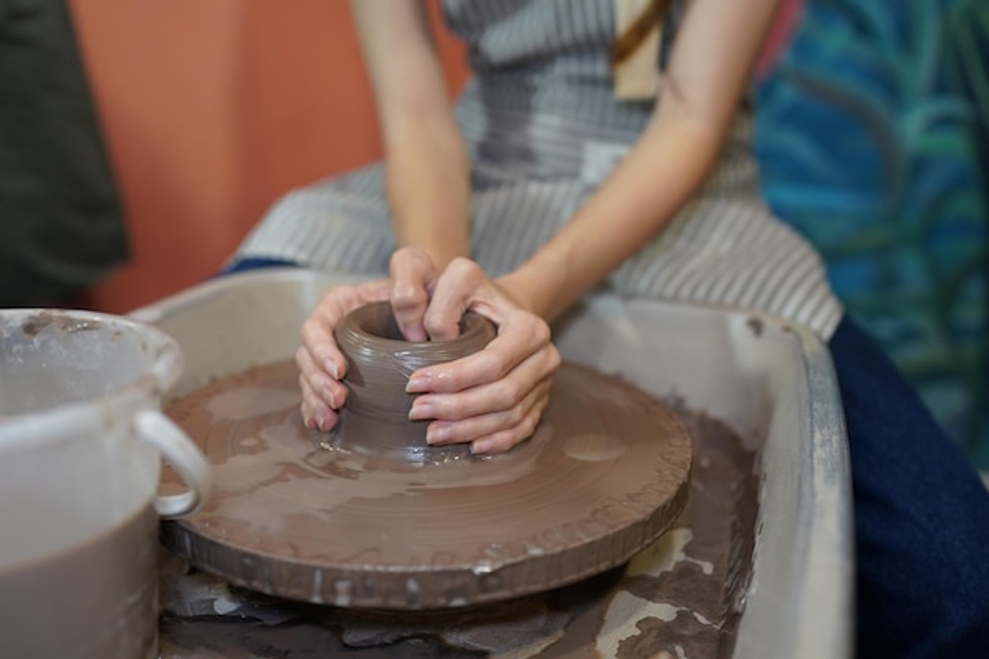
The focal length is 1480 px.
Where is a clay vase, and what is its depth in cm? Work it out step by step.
Location: (389, 383)
Edges: (376, 457), (391, 305)
Apparent span = sqrt((391 - 376)^2 + (457 - 305)^2) = 153 px
True span ≈ 8.5 cm
Depth = focal length * true span / apparent span = 1480 * 8.5 / 153 = 82.2 cm
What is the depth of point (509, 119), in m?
1.206
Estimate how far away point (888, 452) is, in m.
0.946
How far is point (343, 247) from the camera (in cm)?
115.1
